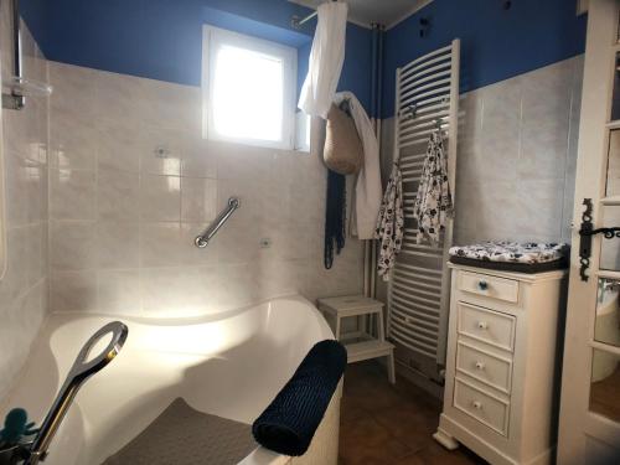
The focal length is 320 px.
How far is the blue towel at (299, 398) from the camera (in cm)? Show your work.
Edge pixels: (330, 339), (272, 451)
Physical size ~ 30.1 cm
Size in the image = sqrt((330 - 272)**2 + (451 - 339)**2) = 126 px
Distance = focal length * physical size / size in the image = 320 * 30.1 / 126 = 76.4 cm
